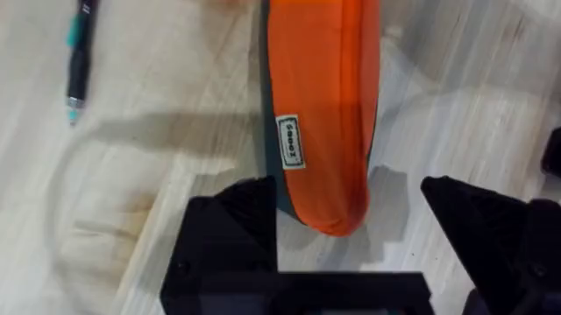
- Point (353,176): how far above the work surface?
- 85 mm
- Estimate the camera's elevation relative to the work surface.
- 254 mm
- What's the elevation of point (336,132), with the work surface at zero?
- 85 mm
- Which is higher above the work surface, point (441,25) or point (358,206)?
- Point (358,206)
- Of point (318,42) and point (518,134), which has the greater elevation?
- Point (318,42)
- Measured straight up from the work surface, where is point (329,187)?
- 71 mm
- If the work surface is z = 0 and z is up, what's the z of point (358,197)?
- 82 mm
